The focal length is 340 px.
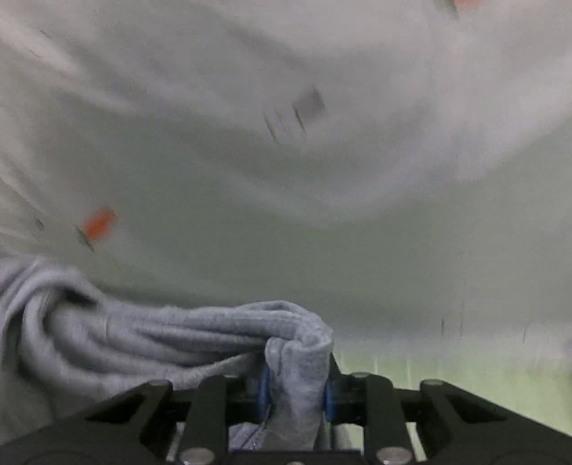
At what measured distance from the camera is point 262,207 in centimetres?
33.4

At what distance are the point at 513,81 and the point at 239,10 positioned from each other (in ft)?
0.811

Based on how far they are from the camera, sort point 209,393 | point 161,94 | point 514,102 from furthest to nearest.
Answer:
point 161,94 → point 514,102 → point 209,393

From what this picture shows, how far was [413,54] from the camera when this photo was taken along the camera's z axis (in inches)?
9.51

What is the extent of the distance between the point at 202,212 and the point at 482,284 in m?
0.321

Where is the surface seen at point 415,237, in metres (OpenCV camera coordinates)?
(0.129, 0.003, 0.317)

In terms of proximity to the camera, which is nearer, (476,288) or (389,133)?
(389,133)

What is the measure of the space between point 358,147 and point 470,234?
0.143 m

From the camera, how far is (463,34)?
0.731 ft

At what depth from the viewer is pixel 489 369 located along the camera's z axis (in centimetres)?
29.8

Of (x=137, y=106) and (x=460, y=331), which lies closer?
(x=137, y=106)

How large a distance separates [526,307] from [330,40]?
368 millimetres

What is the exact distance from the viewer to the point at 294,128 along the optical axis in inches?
11.36

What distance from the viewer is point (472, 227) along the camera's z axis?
0.298 meters

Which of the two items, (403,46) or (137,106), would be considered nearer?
(403,46)

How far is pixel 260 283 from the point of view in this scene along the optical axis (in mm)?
388

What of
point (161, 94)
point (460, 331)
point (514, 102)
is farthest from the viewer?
point (460, 331)

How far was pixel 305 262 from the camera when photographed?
1.177 feet

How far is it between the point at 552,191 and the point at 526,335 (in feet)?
0.615

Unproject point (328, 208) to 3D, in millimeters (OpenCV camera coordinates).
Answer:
(41, -23, 319)

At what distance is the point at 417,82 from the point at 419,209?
12.0 cm

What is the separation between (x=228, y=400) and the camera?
80 millimetres

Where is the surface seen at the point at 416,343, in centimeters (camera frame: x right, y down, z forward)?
(15.0, 12.4, 34.6)
